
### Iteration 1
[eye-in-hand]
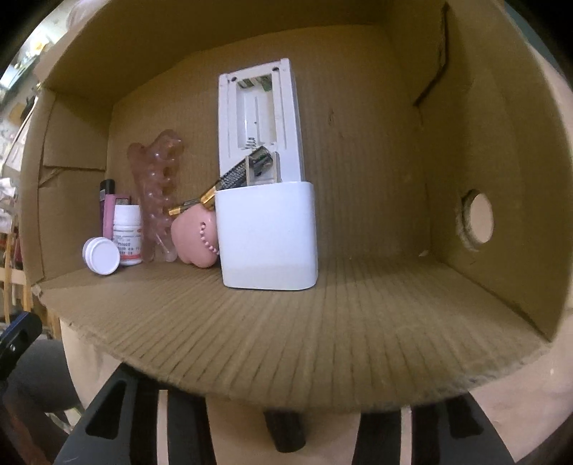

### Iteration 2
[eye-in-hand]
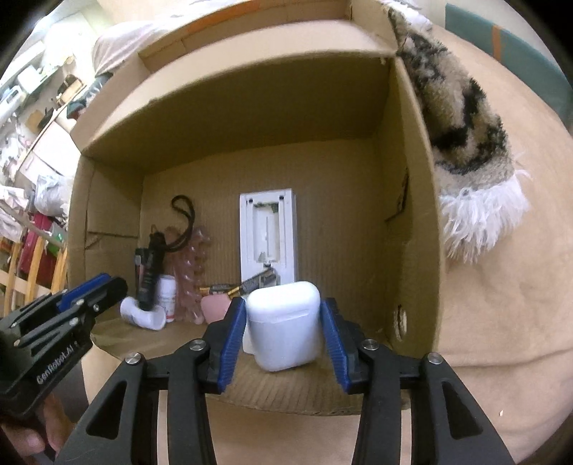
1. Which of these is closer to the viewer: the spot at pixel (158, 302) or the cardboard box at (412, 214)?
the cardboard box at (412, 214)
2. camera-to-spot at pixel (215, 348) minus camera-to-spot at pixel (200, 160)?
approx. -13.0 centimetres
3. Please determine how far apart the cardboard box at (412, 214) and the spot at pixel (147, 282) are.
approx. 21.7 centimetres
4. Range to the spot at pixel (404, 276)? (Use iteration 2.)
approx. 11.5 centimetres
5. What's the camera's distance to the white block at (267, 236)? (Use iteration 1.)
approx. 8.2 centimetres
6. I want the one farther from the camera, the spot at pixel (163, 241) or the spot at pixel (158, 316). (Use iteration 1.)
the spot at pixel (163, 241)
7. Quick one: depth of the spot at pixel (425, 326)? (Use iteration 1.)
approx. 4.8 centimetres
